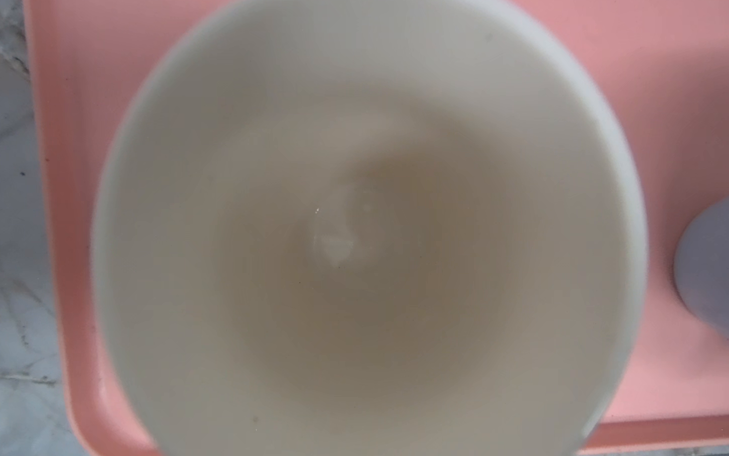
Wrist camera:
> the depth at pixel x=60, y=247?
0.157 meters
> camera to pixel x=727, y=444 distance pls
0.149 meters
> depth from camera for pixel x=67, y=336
0.156 meters
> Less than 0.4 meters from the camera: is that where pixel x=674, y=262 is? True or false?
True
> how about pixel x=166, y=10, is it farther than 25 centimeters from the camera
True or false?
False
